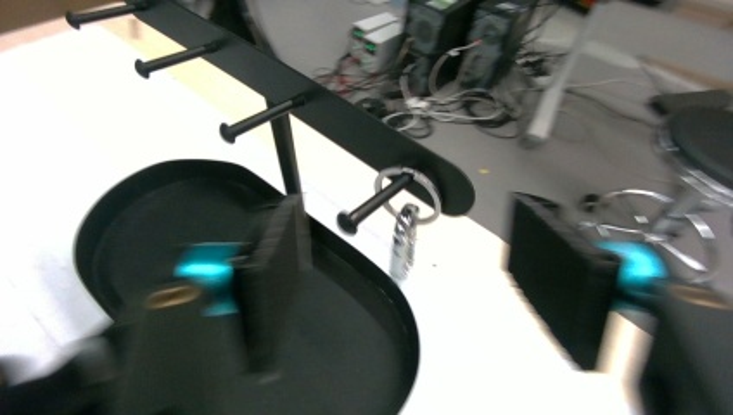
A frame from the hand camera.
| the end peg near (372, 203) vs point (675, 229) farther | Point (675, 229). |
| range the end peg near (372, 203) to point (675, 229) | 1.303 metres. |
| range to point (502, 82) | 1.723 metres. |
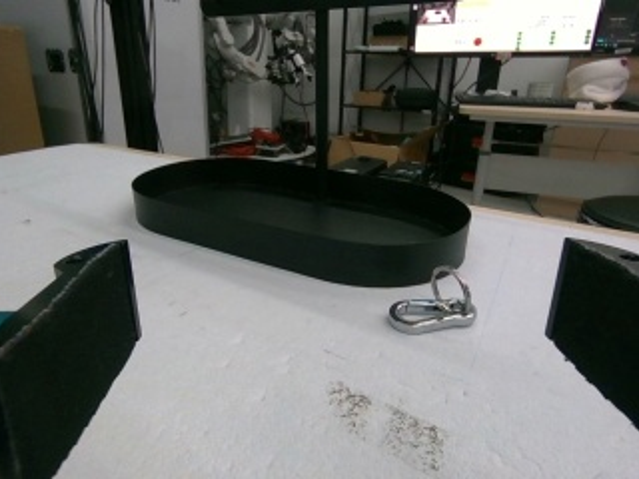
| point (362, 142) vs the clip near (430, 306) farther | Point (362, 142). |
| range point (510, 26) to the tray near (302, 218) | 1.502 metres. |
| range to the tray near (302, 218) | 0.382 metres. |
